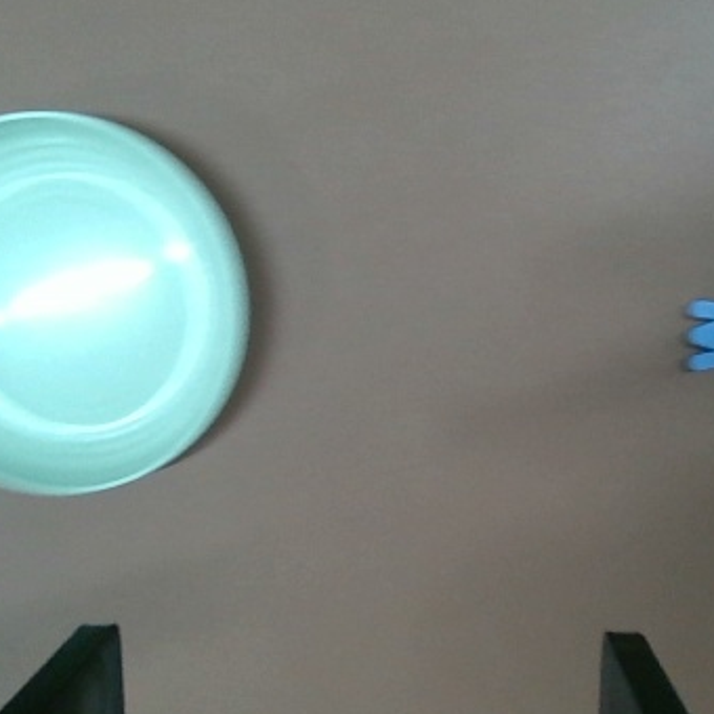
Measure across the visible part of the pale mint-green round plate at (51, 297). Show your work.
Actual size: about 19.9 cm
Opposite edges: (50, 112), (50, 492)
Size in pixels = 492 - 112 = 380 px
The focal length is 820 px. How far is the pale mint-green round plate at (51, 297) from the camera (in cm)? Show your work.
Distance from the camera = focal length * actual size / size in pixels = 820 * 19.9 / 380 = 42.9 cm
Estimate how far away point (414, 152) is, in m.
0.436
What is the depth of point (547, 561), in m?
0.471
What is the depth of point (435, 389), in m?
0.455
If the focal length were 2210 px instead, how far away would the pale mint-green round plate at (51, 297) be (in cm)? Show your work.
Distance from the camera = focal length * actual size / size in pixels = 2210 * 19.9 / 380 = 115.7 cm
